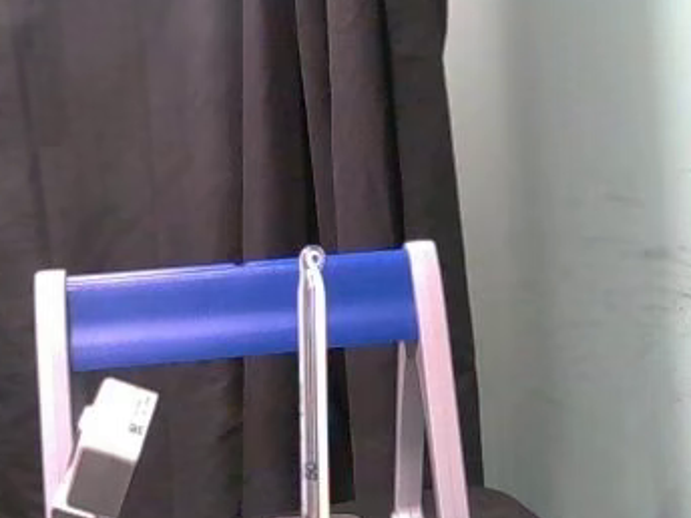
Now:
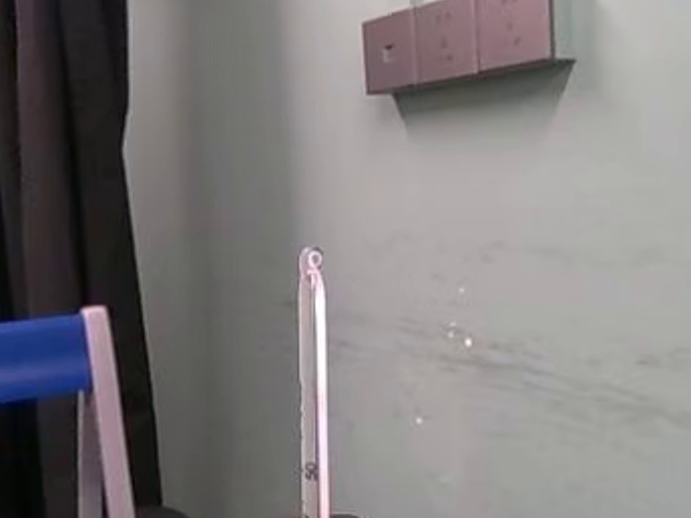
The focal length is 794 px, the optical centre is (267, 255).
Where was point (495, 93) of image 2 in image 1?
out of view
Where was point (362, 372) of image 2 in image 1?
out of view
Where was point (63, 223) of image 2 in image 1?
[377, 157]
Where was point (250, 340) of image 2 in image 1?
[591, 299]
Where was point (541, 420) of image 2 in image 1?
out of view
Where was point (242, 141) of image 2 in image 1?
[586, 59]
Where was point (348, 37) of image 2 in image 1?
out of view
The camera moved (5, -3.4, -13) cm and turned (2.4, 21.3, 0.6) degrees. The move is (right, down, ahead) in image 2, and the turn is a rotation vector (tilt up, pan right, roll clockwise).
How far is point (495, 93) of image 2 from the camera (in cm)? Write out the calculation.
In image 1: out of view, so can't triangulate
Depth by eye: about 82.4 cm
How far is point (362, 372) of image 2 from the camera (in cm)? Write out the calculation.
In image 1: out of view, so can't triangulate
Depth by eye: about 105.3 cm
